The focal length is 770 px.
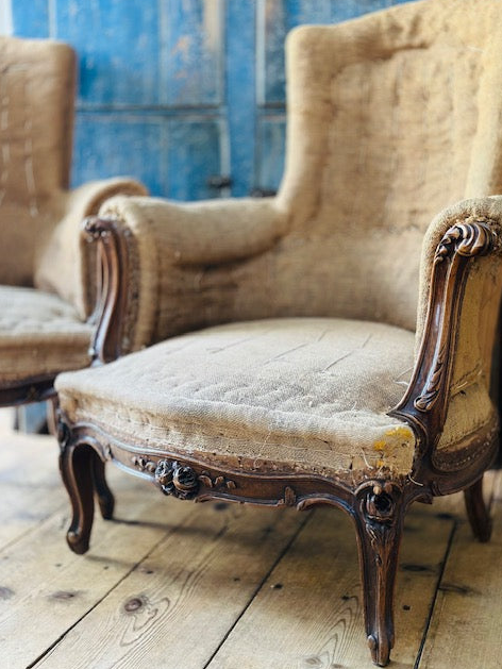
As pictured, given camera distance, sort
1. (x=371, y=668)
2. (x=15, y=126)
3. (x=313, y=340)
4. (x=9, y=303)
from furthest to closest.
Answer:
(x=15, y=126), (x=9, y=303), (x=313, y=340), (x=371, y=668)

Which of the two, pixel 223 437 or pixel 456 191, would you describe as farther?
pixel 456 191

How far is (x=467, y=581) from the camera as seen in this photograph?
1.45m

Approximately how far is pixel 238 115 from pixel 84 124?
0.50 metres

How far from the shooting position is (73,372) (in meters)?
1.45

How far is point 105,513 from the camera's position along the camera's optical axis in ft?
5.62

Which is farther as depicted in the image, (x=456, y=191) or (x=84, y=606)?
(x=456, y=191)

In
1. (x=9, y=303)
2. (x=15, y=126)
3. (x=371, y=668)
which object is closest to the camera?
(x=371, y=668)

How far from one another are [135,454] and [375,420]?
17.5 inches

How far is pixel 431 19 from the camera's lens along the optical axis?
1.70 m

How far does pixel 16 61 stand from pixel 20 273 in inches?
24.2

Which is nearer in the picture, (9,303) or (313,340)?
(313,340)

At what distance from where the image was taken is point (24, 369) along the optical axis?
5.41 feet

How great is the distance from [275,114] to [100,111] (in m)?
0.55

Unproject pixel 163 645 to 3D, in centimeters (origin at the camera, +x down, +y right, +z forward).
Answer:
(50, -14, 125)

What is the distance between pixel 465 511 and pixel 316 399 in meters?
0.79

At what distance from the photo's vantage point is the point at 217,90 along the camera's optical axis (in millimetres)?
2272

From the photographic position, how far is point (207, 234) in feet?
5.60

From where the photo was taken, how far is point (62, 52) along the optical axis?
217 cm

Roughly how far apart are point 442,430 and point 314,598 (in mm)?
413

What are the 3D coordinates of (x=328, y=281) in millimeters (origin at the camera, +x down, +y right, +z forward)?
(-124, 180, 1798)

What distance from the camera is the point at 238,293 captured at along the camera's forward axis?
178 cm

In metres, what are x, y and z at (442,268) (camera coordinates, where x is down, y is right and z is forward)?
(-0.10, 0.29, 1.17)
